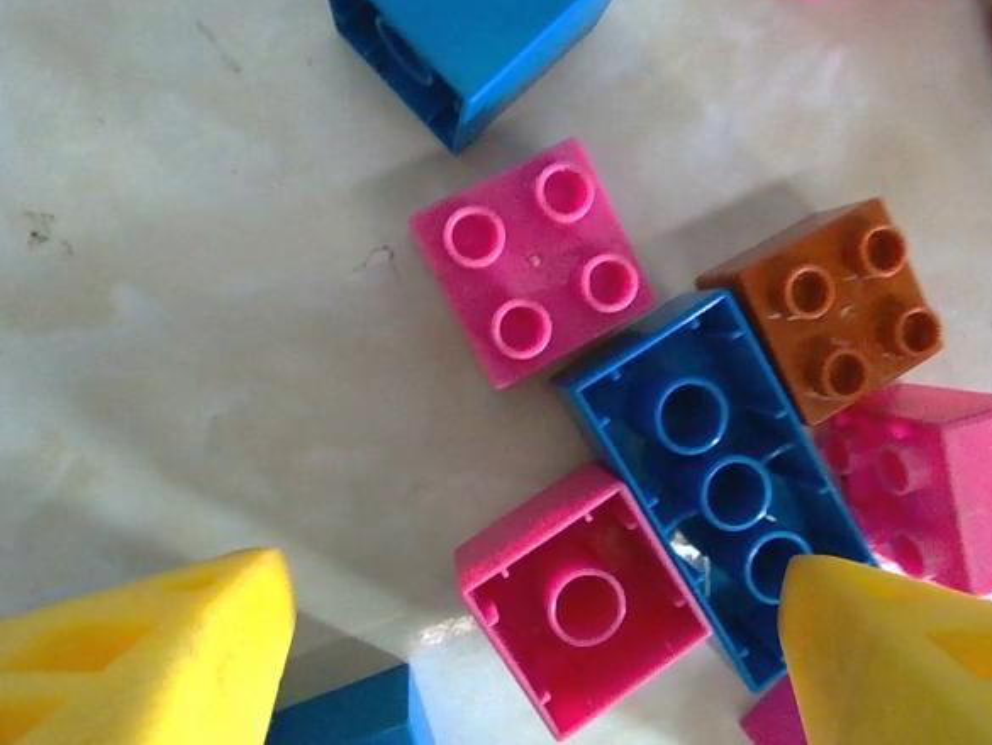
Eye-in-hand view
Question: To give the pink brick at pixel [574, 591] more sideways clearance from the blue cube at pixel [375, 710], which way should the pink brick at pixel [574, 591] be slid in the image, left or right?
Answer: Right

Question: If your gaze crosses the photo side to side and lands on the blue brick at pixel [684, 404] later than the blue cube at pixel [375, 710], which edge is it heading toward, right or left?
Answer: Right

